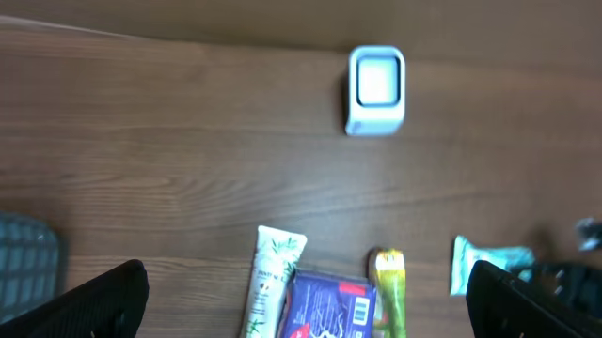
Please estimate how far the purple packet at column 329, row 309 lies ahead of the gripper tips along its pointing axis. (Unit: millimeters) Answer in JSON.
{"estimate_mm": 213}
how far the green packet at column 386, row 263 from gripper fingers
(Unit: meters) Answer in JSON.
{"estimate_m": 0.370}
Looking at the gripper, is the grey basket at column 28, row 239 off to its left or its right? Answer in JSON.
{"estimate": "left"}
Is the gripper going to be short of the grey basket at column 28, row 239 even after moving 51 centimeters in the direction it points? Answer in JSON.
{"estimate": false}
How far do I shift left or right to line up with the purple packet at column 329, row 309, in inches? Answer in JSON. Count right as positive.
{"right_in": 1.5}
